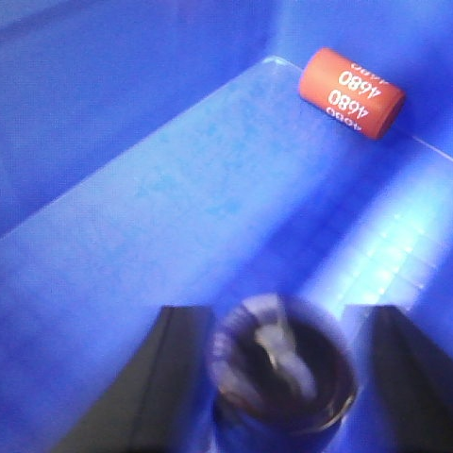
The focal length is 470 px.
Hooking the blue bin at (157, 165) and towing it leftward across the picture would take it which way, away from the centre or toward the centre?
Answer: away from the centre
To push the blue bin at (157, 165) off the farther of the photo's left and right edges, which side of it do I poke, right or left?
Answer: left
